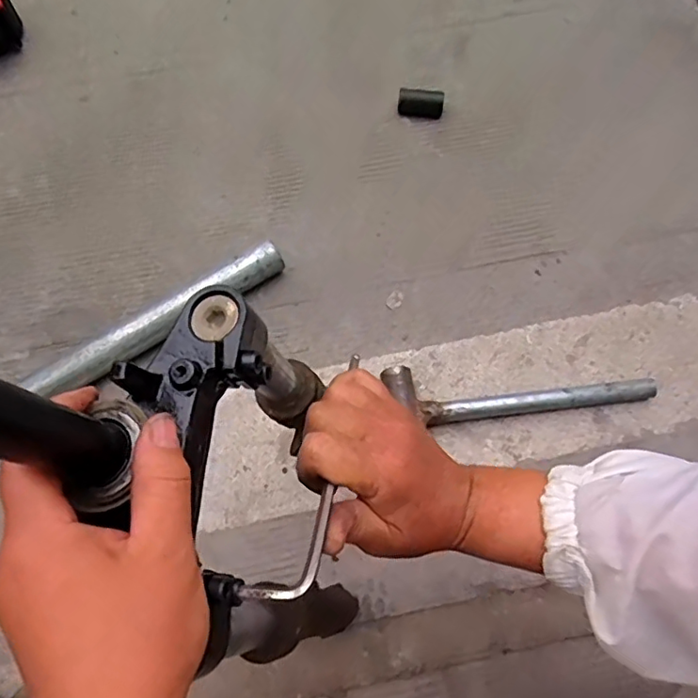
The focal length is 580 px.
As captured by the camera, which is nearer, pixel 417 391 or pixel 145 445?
pixel 145 445

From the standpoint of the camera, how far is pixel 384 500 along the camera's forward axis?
31.6cm

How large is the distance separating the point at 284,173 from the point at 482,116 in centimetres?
27.9

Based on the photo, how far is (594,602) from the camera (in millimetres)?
320

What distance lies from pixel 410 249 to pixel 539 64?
36.8 cm

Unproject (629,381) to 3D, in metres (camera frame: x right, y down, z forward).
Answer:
(0.305, 0.035, 0.631)

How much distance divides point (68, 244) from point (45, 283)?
0.184 feet

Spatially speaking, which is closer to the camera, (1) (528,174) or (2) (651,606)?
(2) (651,606)

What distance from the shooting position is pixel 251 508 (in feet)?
1.980

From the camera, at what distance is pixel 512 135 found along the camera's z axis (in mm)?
766

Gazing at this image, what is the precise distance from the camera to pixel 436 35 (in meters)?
0.826

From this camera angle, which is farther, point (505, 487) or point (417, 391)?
point (417, 391)

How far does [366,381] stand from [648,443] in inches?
16.33

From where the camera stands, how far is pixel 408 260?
699 millimetres

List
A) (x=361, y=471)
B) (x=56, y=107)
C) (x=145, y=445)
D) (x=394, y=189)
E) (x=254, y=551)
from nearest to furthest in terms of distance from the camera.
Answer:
(x=145, y=445) < (x=361, y=471) < (x=254, y=551) < (x=394, y=189) < (x=56, y=107)

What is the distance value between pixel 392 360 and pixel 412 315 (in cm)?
6.2

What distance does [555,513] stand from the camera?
13.07 inches

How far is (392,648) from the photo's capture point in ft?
1.828

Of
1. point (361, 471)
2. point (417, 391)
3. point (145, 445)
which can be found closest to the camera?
point (145, 445)

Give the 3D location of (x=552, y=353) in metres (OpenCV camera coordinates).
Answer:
(0.231, 0.005, 0.660)

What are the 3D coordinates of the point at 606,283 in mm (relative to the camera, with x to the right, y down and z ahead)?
(308, -78, 694)

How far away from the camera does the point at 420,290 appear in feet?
2.262

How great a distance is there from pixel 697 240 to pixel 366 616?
0.588m
